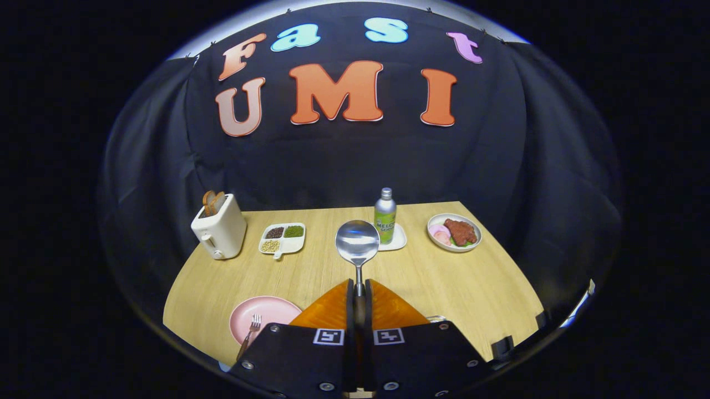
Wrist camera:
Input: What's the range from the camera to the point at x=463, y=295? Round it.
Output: ~35 cm
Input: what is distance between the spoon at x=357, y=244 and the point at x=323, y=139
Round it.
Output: ~65 cm
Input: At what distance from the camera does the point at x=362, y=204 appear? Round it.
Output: ~87 cm
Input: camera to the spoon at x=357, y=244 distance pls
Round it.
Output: ~15 cm
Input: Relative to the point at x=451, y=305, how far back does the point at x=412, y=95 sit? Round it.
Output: ~22 cm
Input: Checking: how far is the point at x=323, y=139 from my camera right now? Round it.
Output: ~68 cm
